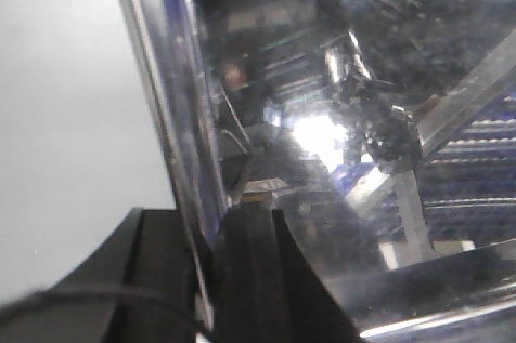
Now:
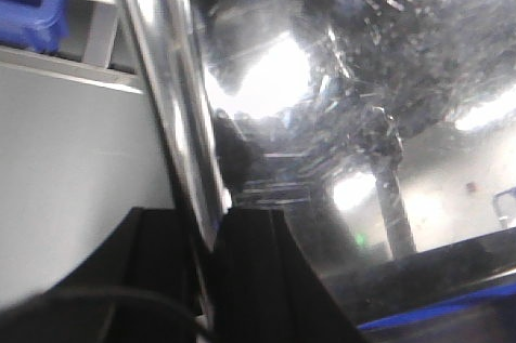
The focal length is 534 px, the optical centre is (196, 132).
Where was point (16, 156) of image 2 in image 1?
[29, 163]
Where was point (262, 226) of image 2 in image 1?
on the gripper
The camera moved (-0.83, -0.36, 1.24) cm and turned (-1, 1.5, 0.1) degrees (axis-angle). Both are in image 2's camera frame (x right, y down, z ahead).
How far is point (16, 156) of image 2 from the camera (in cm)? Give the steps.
Match in image 1: (29, 163)
Lens distortion: small
Without the rotation = (29, 163) rotated by (1, -1.5, -0.1) degrees = (14, 154)
Shift in x = 14 - 16 = -2 px, too small to triangulate
Depth: about 98.5 cm
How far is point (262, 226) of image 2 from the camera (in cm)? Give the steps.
Match in image 1: it moves with the camera, so can't triangulate
Depth: about 10.6 cm
